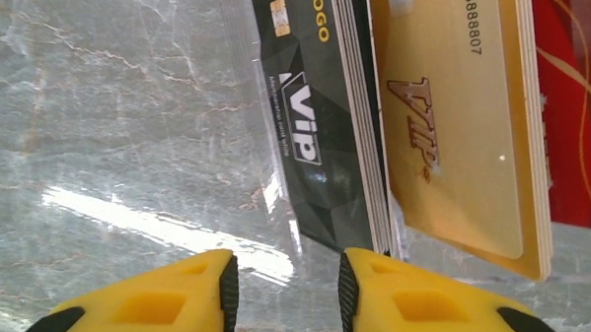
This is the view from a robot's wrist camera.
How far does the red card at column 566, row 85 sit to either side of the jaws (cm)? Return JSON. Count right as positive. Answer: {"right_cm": 7.1}
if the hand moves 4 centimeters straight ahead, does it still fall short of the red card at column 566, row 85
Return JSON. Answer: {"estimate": false}
